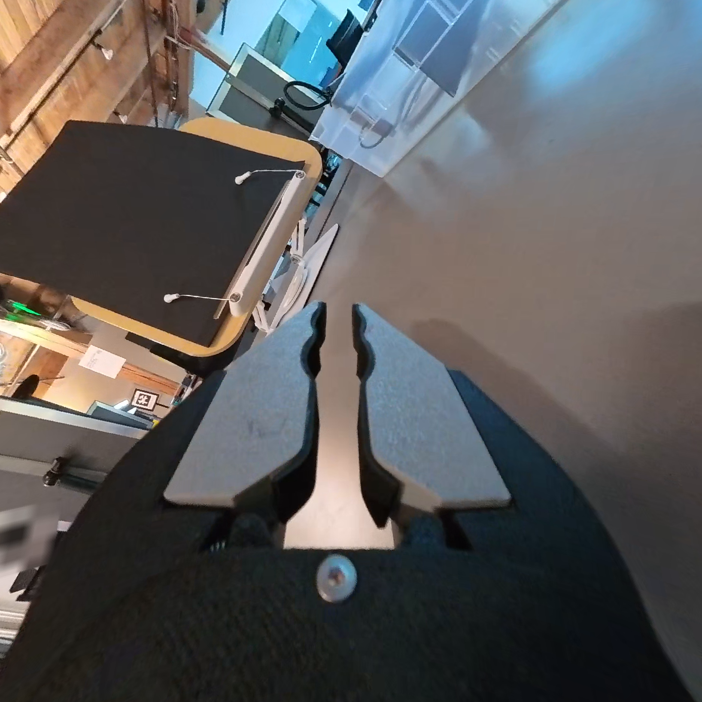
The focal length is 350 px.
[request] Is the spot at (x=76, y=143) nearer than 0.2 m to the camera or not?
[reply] No.
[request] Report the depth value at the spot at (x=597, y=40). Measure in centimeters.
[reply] 18.8
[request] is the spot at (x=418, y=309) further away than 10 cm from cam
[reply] Yes.
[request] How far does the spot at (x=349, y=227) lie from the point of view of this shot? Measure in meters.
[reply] 0.481
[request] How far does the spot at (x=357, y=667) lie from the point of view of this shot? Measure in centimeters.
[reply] 4.4
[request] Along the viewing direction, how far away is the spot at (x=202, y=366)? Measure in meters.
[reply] 1.808
